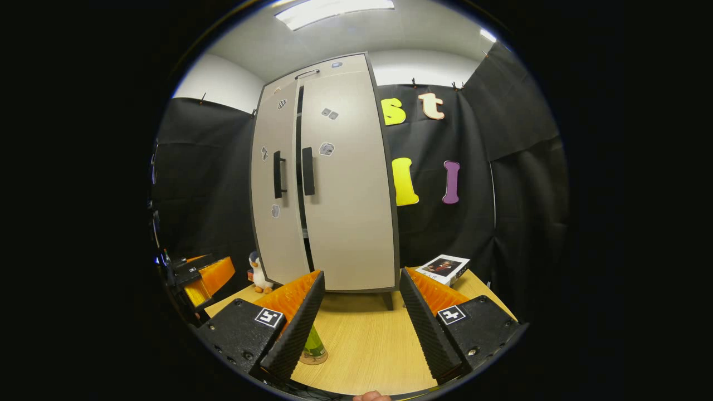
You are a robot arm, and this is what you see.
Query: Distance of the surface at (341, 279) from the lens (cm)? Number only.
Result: 43.5
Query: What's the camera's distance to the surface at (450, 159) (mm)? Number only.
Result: 808
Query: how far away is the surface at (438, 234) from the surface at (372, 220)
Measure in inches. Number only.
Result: 25.8
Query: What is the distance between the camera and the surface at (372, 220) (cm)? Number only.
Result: 40.2
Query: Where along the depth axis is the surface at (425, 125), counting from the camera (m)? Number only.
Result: 0.793
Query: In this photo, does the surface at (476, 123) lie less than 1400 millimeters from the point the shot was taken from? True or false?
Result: true
